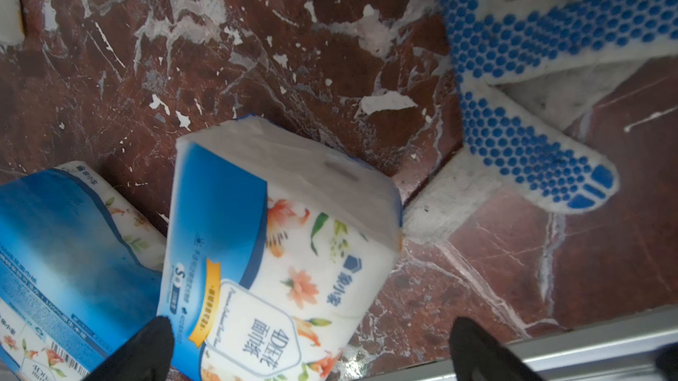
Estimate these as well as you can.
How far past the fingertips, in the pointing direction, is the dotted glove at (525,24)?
4.9 centimetres.
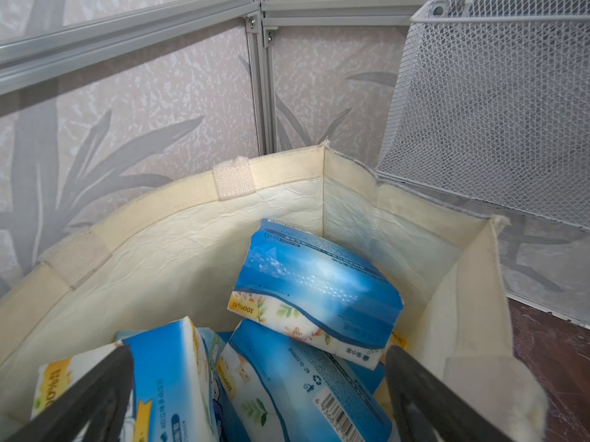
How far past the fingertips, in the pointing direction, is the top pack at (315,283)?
9.5 centimetres.
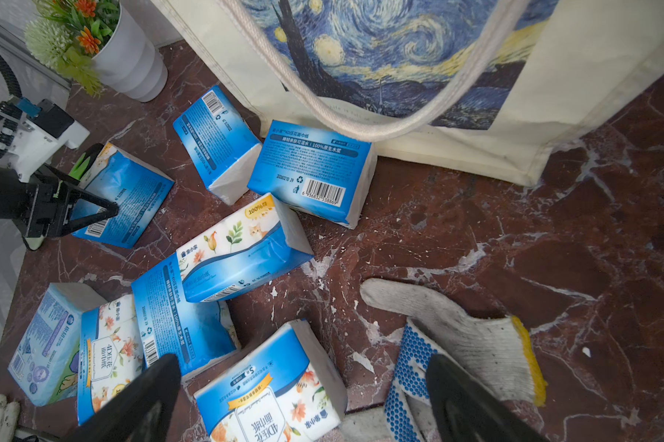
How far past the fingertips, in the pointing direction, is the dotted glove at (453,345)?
11.3 centimetres.
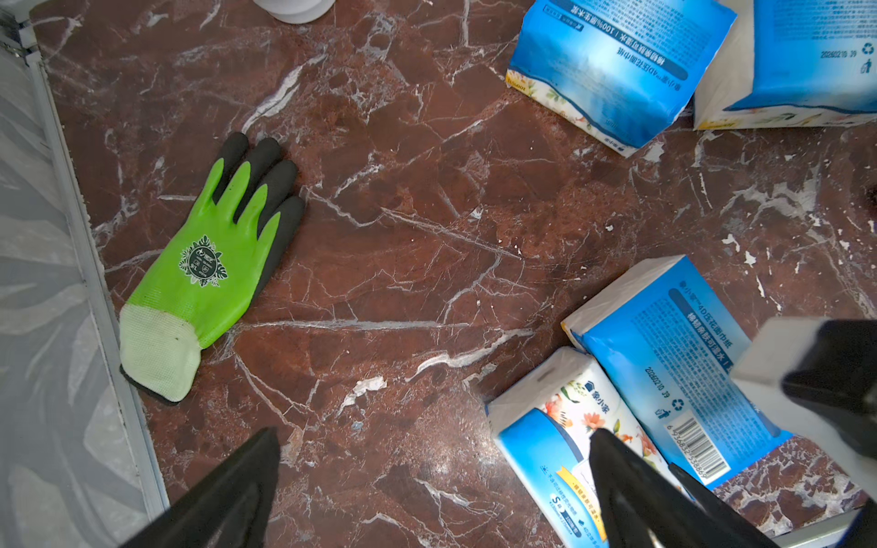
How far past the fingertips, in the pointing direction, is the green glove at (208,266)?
19.4 centimetres.
